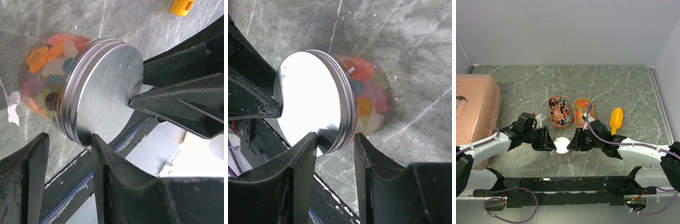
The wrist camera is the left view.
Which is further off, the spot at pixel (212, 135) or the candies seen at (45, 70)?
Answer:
Looks like the spot at pixel (212, 135).
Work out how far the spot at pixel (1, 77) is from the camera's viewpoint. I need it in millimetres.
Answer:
139 millimetres, roughly.
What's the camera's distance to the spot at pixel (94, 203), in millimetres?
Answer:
It's 384 millimetres away.
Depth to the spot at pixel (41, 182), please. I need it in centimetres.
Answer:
11.6 centimetres, roughly.
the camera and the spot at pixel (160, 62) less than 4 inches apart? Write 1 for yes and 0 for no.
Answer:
0
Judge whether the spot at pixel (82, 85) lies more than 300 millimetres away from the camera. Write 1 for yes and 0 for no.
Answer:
0
